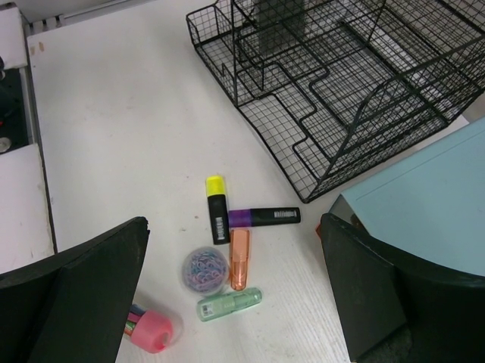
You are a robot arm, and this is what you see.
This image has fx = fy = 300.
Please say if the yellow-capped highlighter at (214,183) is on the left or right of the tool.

left

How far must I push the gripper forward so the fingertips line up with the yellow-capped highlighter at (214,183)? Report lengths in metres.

0.212

